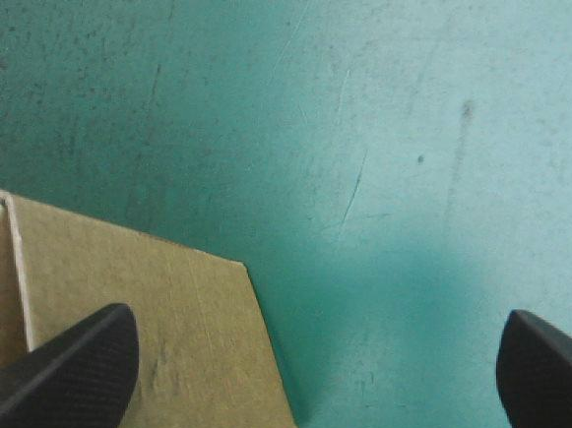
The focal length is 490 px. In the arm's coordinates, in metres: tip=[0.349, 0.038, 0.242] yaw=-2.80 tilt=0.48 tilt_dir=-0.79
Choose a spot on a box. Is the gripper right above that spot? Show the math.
Box: at (209, 408)
Where the gripper would land: (374, 290)
Error right in the picture: about -0.052 m
Error up in the picture: about -0.038 m
Picture right, in the arm's axes = (cos(yaw), sin(yaw)) = (cos(-2.80), sin(-2.80)) = (-0.942, -0.335)
Picture up, in the arm's axes = (-sin(yaw), cos(yaw)) = (0.335, -0.942)
Move = error right * picture right + error up * picture up = -0.052 * (-0.942, -0.335) + (-0.038) * (0.335, -0.942) = (0.036, 0.053) m
Target = tip + move = (0.349, 0.038) + (0.036, 0.053) = (0.385, 0.091) m
Length of the move = sqrt(0.036^2 + 0.053^2) = 0.064 m
Lined up (within 0.02 m)? 0.064 >= 0.02, so no
